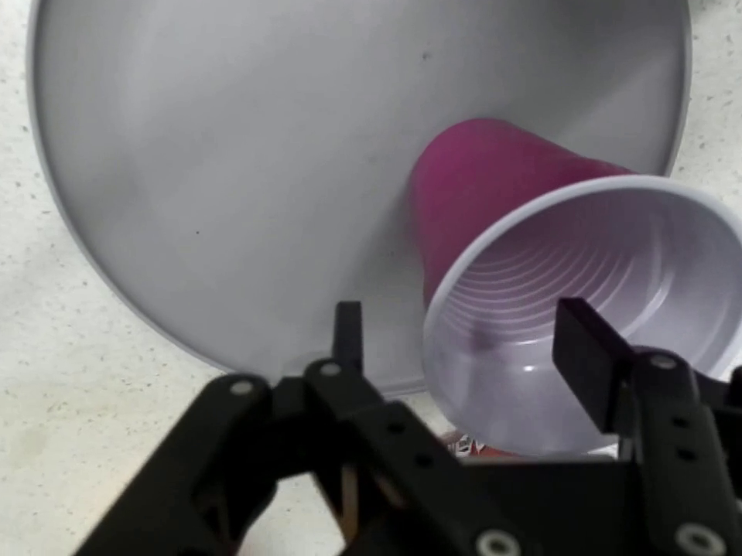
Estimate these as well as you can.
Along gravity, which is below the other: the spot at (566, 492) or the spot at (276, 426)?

The spot at (276, 426)

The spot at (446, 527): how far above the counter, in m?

0.199 m

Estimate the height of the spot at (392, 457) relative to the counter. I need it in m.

0.185 m

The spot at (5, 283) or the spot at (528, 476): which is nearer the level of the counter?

The spot at (5, 283)

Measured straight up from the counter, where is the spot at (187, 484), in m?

0.184 m

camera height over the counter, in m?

0.246 m

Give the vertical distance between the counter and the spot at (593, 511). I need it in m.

0.192 m

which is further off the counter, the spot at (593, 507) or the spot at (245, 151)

The spot at (593, 507)

